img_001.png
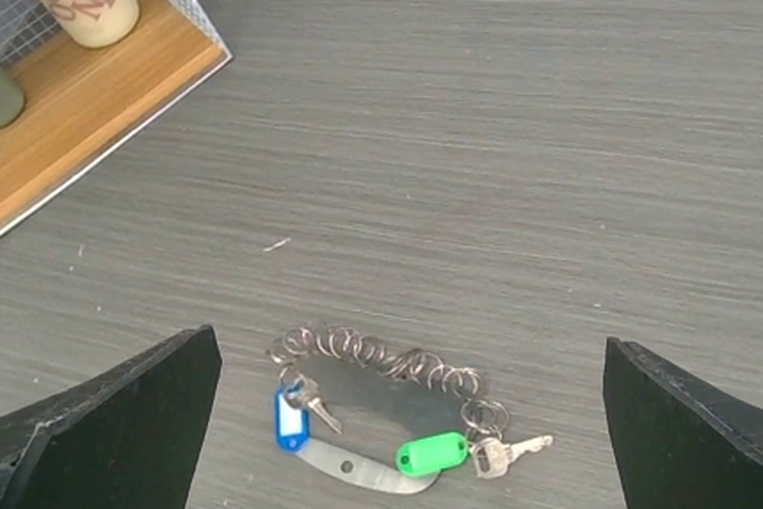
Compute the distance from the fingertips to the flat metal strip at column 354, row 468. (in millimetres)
334

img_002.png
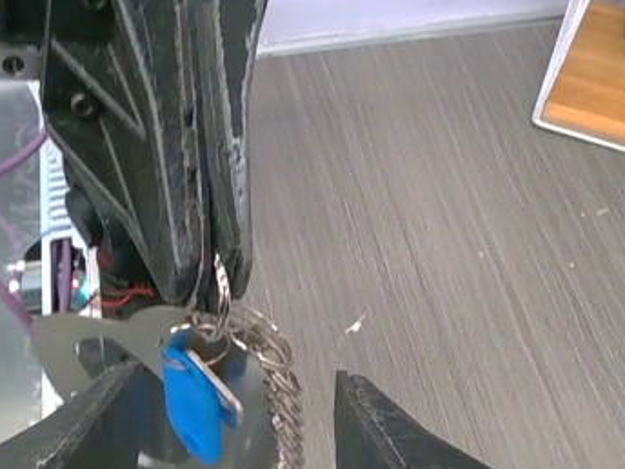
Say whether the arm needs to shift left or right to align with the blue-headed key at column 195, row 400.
left

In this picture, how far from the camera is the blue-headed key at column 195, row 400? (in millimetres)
179

